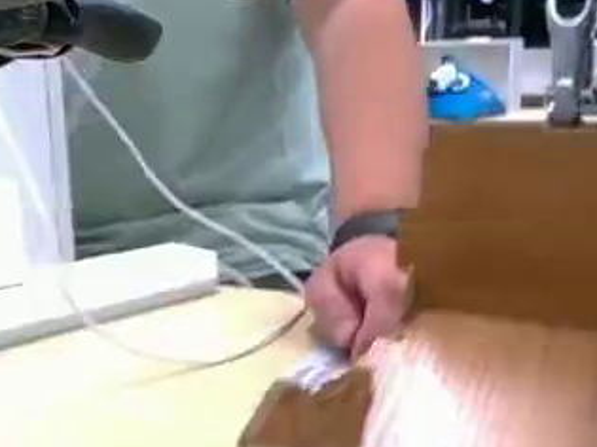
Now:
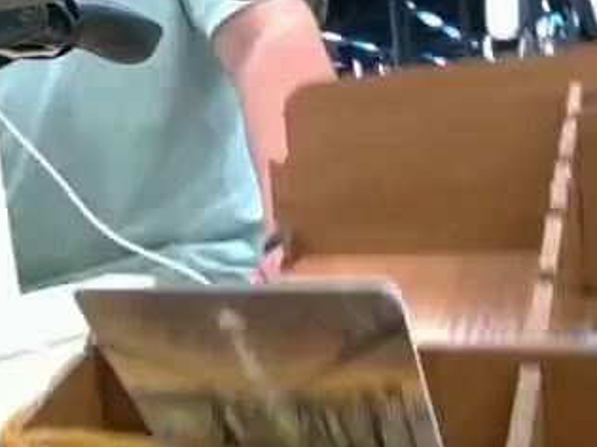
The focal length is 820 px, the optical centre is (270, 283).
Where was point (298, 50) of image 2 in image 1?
[382, 20]
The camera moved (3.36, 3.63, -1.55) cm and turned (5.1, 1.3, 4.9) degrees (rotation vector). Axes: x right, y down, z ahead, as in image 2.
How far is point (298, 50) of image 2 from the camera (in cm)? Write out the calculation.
Same point in image 1: (382, 20)
Lens distortion: small
With the camera's turn undone = (382, 20) rotated by (-5.1, -1.3, -4.9) degrees = (341, 91)
Shift in x = 341 - 298 = 43 px
Pixels from centre = 341 - 270 = 71 px
Depth = (focal length * move right - pixels from centre * move ahead) / shift = (820 * 3.36 - 71 * (-1.55)) / 43 = (2755.2 - (-110.05)) / 43 = 2865.25 / 43 = 66.6 cm
